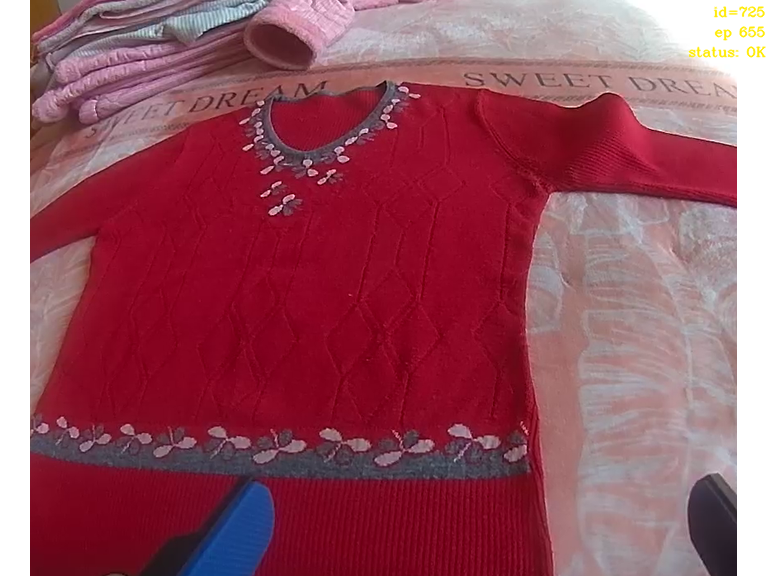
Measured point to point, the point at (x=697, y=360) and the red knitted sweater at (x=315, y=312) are 0.27 m apart.
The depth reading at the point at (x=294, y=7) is 0.66 m.
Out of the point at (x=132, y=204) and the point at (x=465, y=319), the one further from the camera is the point at (x=132, y=204).
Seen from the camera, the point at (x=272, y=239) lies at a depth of 0.43 m.
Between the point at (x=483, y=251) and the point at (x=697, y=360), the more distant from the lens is the point at (x=483, y=251).
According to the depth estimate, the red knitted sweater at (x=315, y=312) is 0.37 m from the camera.
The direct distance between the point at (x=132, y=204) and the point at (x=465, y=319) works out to 0.40 m.
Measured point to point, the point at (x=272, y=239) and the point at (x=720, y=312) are 0.37 m apart.
